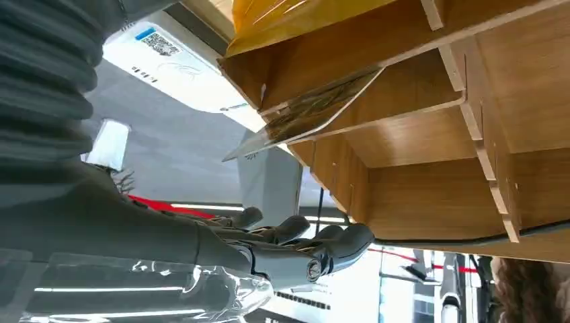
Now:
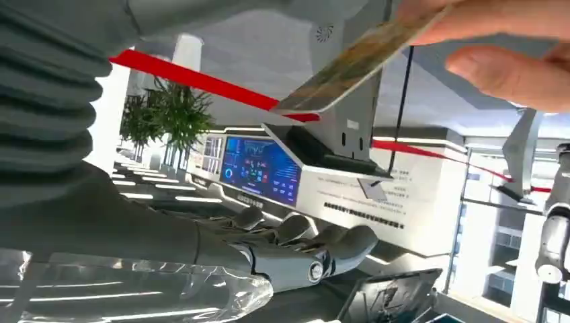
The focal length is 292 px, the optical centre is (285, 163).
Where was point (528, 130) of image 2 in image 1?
hidden
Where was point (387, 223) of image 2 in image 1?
[314, 304]
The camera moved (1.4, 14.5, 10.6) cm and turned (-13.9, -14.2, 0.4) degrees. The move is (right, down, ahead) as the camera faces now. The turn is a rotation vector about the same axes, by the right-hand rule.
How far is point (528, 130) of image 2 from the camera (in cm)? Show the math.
Match in image 1: hidden, so can't triangulate
Depth by eye ≈ 273.2 cm
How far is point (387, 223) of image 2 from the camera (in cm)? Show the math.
Match in image 1: (314, 304)
Lens distortion: small
Corrected for the turn = (314, 304) rotated by (13.9, 14.2, -0.4) degrees = (386, 229)
Shift in y = 229 - 223 = 6 px, too small to triangulate
Depth by eye ≈ 501.9 cm
